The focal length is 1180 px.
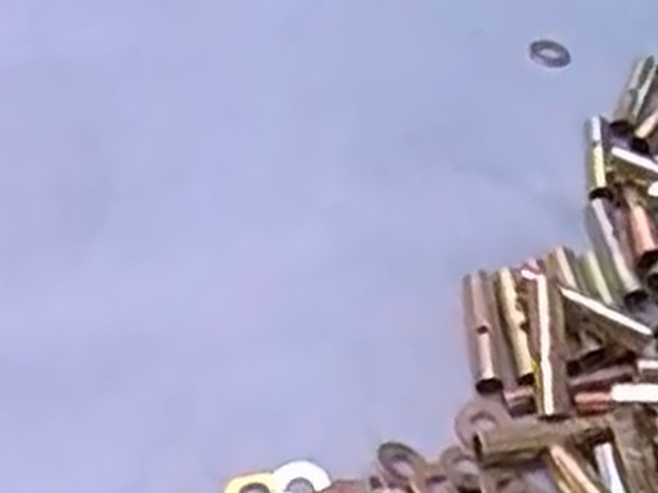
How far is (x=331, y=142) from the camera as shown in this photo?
43.4 centimetres

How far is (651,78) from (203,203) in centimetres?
19.1

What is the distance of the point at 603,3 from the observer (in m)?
0.52

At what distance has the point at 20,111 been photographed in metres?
0.42

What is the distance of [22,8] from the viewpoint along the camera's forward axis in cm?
47.0

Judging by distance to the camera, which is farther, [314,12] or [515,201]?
[314,12]

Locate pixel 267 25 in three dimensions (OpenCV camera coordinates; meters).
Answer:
(-0.024, -0.088, 0.468)

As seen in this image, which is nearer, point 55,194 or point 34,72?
point 55,194

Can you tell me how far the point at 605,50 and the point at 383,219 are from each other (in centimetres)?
14.9

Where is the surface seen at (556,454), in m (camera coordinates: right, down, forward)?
(0.065, 0.059, 0.338)

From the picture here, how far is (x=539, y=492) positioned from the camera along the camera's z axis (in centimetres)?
33.4

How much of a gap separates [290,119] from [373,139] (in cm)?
3.2

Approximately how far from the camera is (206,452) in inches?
12.99

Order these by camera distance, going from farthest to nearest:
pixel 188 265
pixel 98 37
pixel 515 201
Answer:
pixel 98 37 > pixel 515 201 > pixel 188 265

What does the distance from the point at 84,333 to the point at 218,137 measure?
0.10 meters

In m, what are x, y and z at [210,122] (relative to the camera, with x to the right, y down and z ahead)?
(-0.043, -0.045, 0.425)

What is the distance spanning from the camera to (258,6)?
477 millimetres

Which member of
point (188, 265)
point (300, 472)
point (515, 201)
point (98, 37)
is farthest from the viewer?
point (98, 37)

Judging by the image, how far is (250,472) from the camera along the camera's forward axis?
32.9 centimetres

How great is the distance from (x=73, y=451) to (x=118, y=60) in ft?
0.60

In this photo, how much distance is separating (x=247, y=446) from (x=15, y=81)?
0.18 metres

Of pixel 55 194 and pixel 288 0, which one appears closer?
pixel 55 194

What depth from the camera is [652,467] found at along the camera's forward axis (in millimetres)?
321
